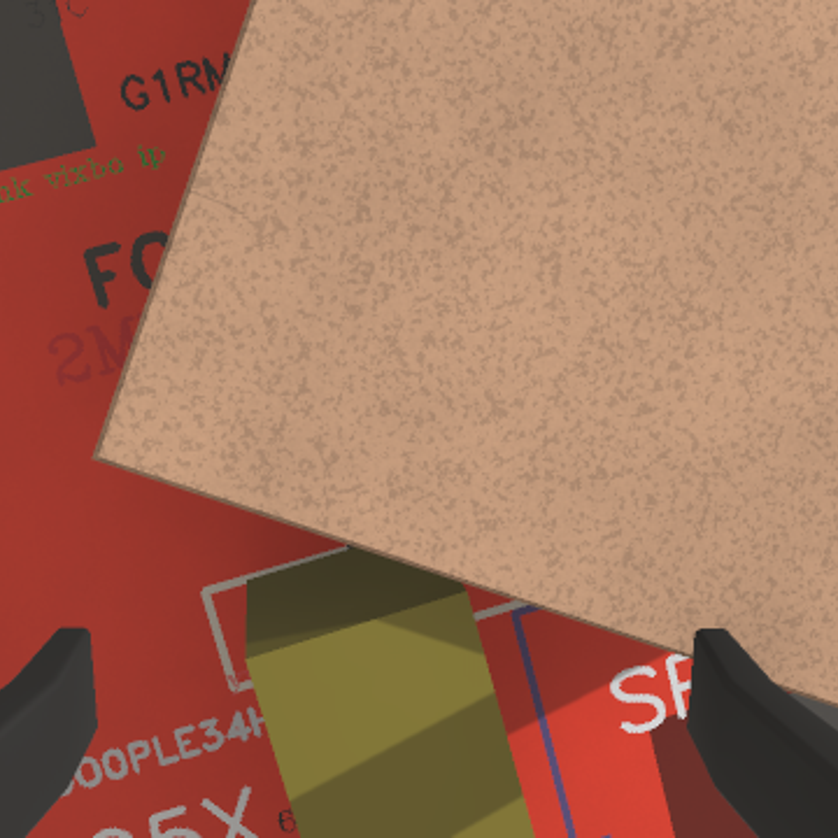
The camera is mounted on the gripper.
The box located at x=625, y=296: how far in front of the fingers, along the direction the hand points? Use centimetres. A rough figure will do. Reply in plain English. Along the gripper's pointing direction, the box located at x=625, y=296 lies ahead of the fingertips by 1cm.
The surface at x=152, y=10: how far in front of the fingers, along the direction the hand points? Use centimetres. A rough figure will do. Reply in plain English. Along the gripper's pointing direction, the surface at x=152, y=10 lies ahead of the fingertips by 6cm.
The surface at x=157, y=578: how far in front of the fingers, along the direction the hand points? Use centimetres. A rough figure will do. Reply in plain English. Along the gripper's pointing direction, the surface at x=157, y=578 lies ahead of the fingertips by 5cm.
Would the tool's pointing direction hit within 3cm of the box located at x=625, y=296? nope
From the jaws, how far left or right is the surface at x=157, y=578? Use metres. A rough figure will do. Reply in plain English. The left-right offset of the surface at x=157, y=578 with respect to the end effector is 0.04m left.
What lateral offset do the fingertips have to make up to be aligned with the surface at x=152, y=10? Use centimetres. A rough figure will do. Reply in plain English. The sideways correction needed to align the end effector with the surface at x=152, y=10 is 4cm left.
